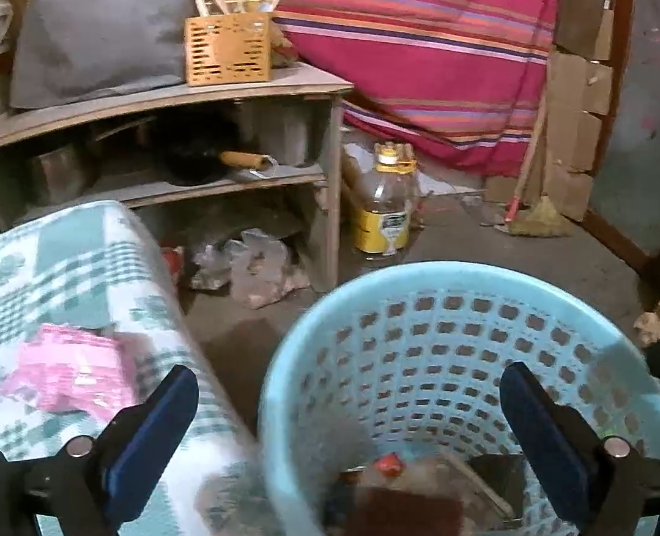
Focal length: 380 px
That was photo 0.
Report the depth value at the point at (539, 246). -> About 1254mm from the camera.
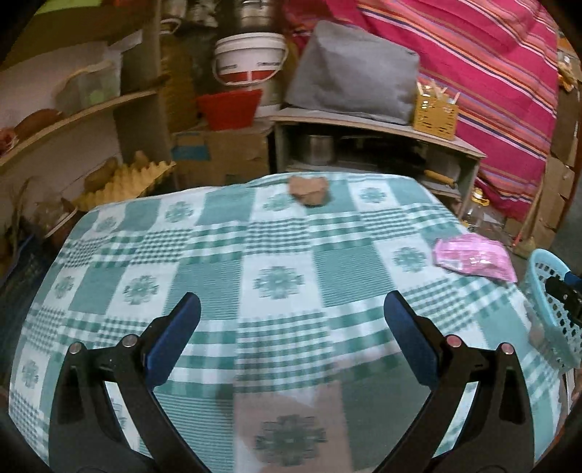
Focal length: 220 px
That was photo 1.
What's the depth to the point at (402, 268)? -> About 235mm.
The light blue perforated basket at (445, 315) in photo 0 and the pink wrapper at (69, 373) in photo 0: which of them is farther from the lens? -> It would be the light blue perforated basket.
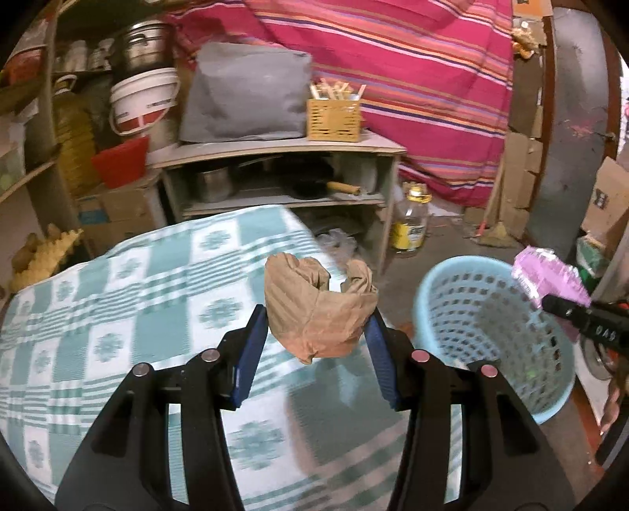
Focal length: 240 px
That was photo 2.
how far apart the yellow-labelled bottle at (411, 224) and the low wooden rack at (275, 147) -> Around 706mm, point to point.
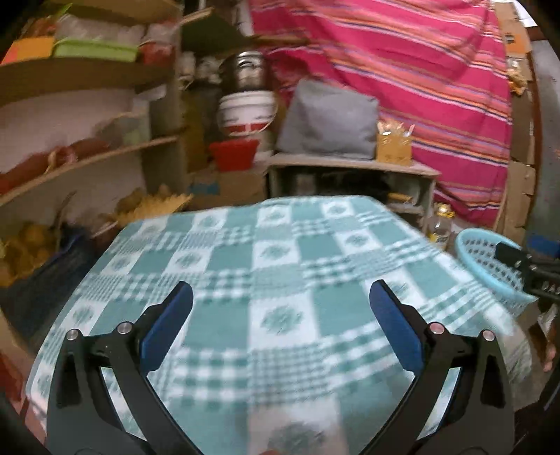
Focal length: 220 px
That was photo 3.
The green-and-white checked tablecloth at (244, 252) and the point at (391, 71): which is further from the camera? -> That's the point at (391, 71).
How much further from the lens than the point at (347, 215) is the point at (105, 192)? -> The point at (105, 192) is 149mm farther back.
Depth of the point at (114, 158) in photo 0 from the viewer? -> Close to 796mm.
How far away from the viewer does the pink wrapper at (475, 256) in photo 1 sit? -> About 203mm.
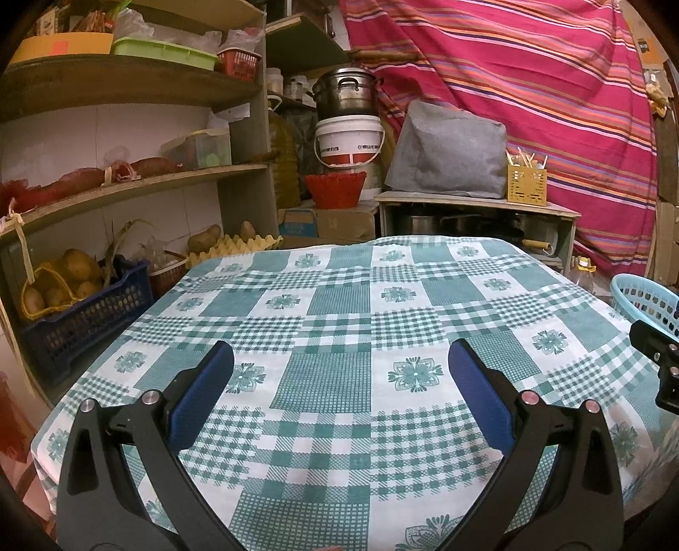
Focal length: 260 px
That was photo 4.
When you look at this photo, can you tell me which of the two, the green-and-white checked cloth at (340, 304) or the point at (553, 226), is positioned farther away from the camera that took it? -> The point at (553, 226) is further.
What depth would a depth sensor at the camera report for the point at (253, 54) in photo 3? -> 842mm.
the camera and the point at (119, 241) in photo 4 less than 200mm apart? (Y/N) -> N
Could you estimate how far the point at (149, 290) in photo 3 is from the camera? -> Approximately 288mm.
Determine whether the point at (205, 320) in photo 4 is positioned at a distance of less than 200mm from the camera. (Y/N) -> N
